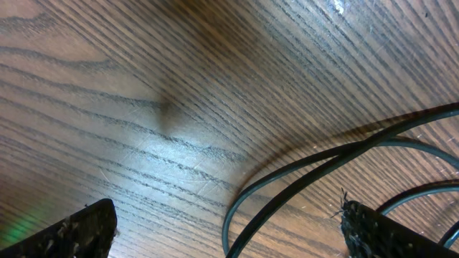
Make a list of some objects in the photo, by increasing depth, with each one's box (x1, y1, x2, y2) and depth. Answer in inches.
- black cable: [222, 138, 459, 254], 4.7 in
- black cable: [222, 103, 459, 258], 4.9 in
- black cable: [376, 181, 459, 248], 5.8 in

